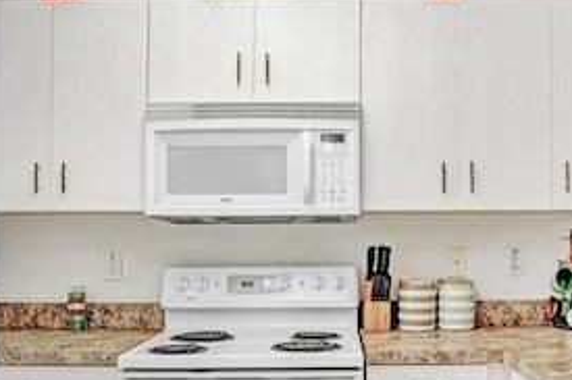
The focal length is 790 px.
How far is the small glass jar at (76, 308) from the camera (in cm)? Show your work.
Edges: (75, 286), (77, 330)
Physical span ≈ 17.1 cm
Span in the image = √((77 - 75)² + (330 - 286)²) = 44 px
Depth = focal length · physical span / span in the image = 790 · 17.1 / 44 = 307.0 cm
